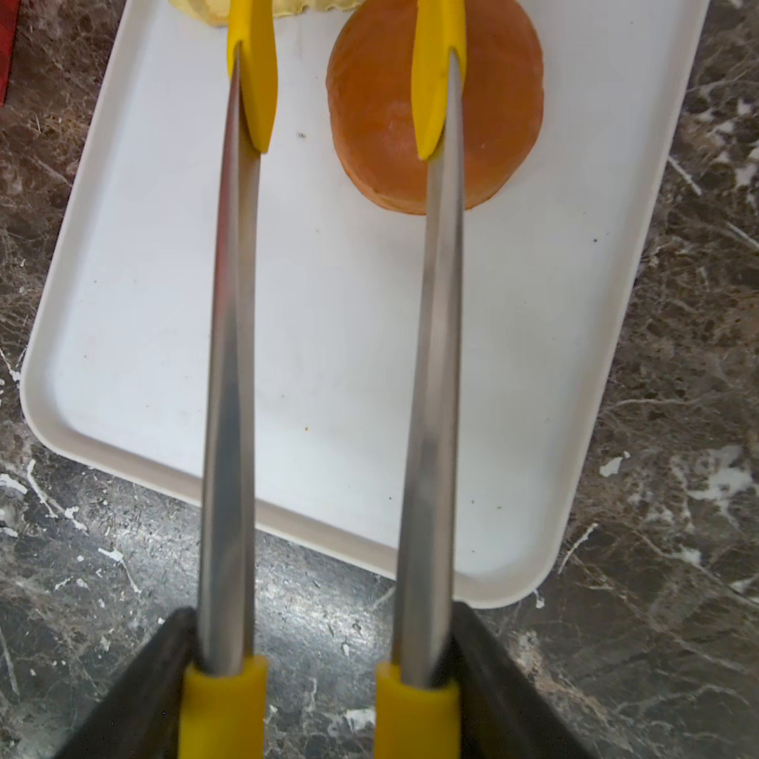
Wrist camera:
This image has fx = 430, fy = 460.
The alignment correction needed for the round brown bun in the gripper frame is 1.7 centimeters to the right and 11.7 centimeters up.
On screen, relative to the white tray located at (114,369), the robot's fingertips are lower.
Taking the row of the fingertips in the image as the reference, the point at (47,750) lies below it.
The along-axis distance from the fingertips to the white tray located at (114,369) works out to 14.2 centimeters.
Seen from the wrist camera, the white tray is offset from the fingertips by 11.0 centimeters to the left.
